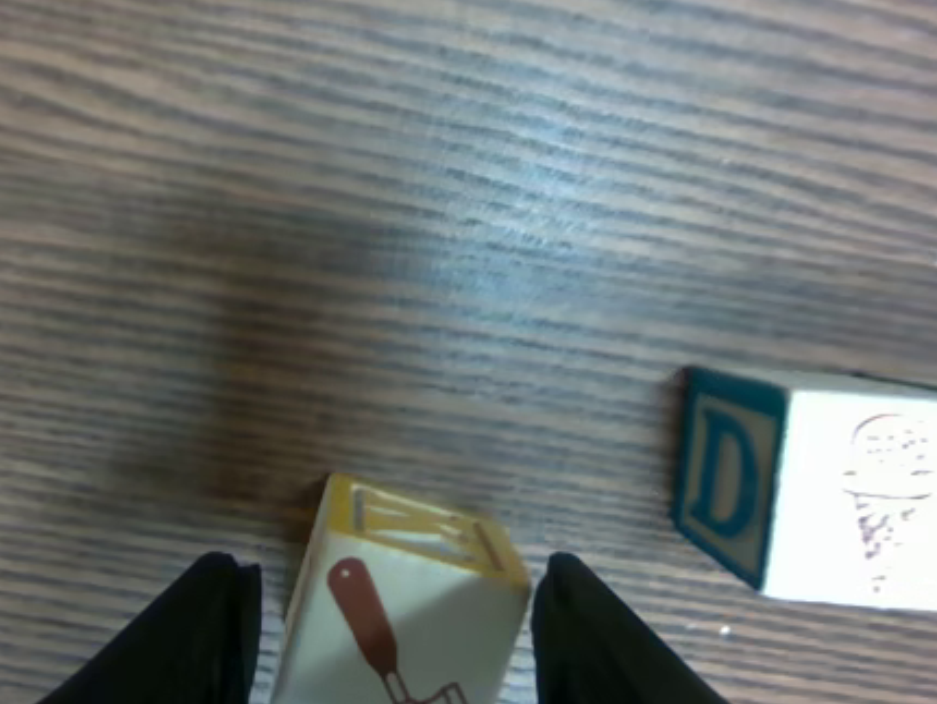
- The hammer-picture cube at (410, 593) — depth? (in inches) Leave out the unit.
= 3
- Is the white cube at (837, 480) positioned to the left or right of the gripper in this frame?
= right
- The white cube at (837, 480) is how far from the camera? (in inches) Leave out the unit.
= 4
